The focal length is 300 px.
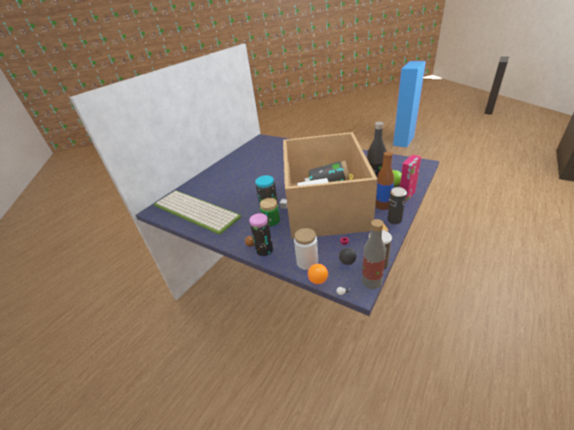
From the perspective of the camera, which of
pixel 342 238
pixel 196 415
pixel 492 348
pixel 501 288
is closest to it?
pixel 342 238

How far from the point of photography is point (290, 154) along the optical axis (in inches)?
53.01

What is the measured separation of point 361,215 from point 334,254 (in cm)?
17.0

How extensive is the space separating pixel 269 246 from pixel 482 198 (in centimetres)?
185.0

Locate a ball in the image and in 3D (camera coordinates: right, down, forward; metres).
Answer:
(347, 256), at (0.191, 0.132, 0.961)

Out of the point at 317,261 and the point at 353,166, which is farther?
the point at 353,166

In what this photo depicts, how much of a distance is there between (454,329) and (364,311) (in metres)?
0.823

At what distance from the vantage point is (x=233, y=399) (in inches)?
50.14

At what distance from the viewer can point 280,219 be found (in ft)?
4.029

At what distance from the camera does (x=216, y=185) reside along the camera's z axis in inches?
59.14

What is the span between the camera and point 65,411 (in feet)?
4.282

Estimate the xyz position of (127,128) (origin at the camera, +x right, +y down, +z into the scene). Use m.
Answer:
(-0.651, -0.354, 1.245)

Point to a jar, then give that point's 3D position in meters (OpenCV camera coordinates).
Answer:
(265,188), at (-0.082, -0.103, 1.185)

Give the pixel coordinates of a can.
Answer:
(396,205)

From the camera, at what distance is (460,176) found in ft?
7.968

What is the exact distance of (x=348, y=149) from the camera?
1338 mm

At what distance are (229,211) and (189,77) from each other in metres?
0.687

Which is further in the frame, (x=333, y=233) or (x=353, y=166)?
(x=353, y=166)

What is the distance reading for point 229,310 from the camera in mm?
1633

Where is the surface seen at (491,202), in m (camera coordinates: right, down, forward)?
(1.422, -0.084, 2.120)
